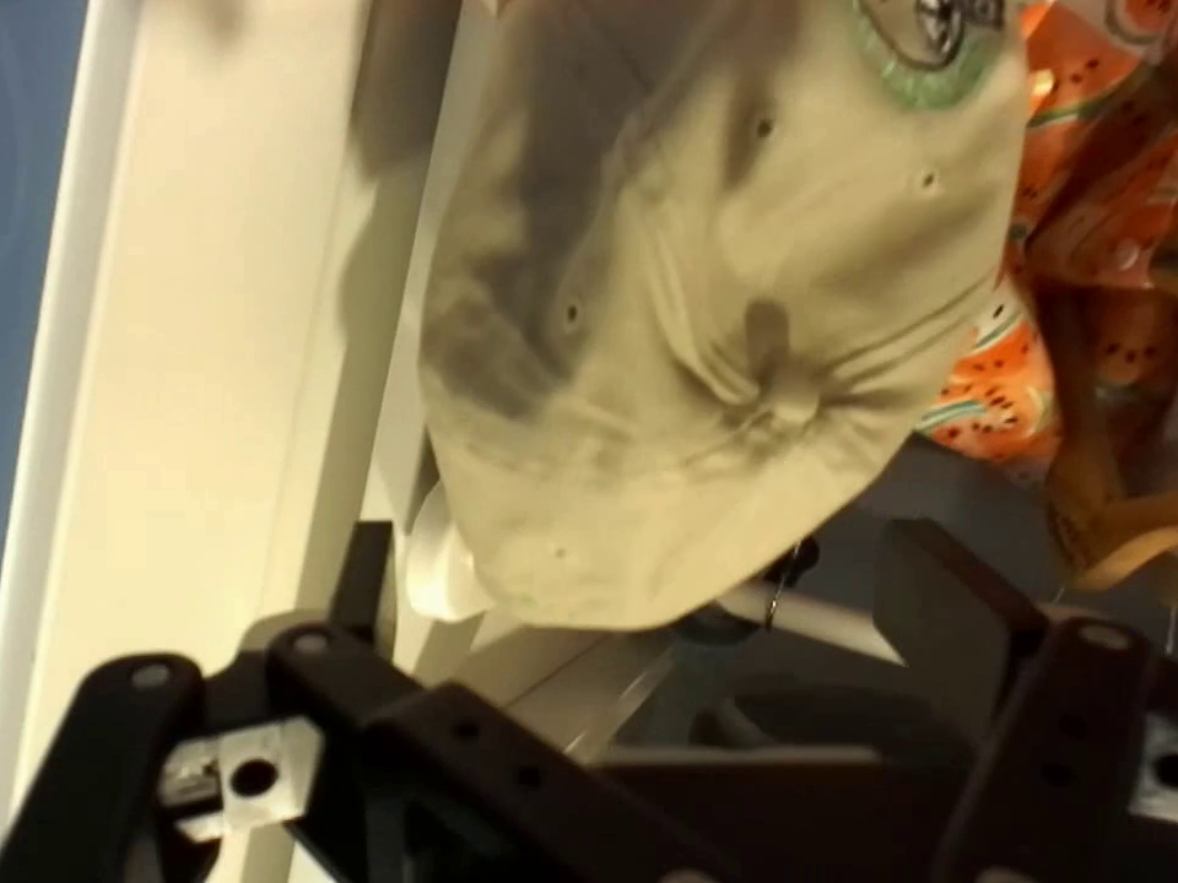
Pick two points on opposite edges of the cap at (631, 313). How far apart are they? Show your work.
Physical span: about 13.7 cm
Endpoints: (423, 313), (972, 313)
Span in the image = 972 - 423 = 549 px
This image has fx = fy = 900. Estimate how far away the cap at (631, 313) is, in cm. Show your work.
Depth = focal length * physical span / span in the image = 900 * 13.7 / 549 = 22.5 cm
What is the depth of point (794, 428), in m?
0.219
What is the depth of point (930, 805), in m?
0.089
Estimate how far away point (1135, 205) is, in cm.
43.8
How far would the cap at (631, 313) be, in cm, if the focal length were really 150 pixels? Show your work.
Depth = focal length * physical span / span in the image = 150 * 13.7 / 549 = 3.7 cm
